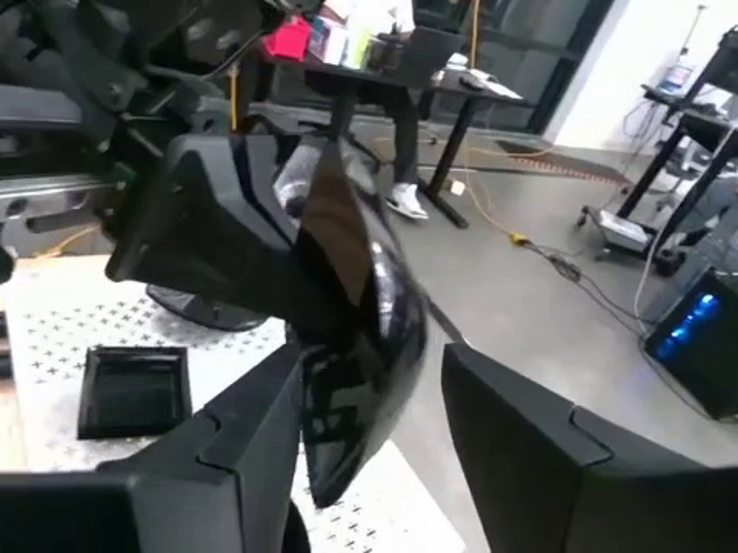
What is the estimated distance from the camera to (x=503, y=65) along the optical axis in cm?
445.0

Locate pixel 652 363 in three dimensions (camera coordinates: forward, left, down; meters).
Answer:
(2.498, -1.362, 0.420)

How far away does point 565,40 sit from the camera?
4.557 meters

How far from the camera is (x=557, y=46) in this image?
4.549 meters

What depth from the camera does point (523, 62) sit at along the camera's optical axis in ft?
14.795

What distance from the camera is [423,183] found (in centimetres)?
332.8

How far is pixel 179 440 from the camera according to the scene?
0.207 feet

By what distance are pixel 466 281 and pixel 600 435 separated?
254.7cm

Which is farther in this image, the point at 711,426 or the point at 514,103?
the point at 514,103

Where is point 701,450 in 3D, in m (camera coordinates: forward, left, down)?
(2.080, -1.326, 0.699)

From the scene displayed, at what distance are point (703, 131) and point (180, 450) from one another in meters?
3.468

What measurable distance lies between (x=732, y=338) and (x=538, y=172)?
8.058 feet

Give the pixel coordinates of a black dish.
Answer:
[346, 332]

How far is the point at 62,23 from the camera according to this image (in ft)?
0.538

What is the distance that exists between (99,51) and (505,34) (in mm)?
4714

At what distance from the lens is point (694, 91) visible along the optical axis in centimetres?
280.0

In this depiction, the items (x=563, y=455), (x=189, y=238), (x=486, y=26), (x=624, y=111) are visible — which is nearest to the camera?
(x=563, y=455)

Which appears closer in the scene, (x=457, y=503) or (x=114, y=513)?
(x=114, y=513)
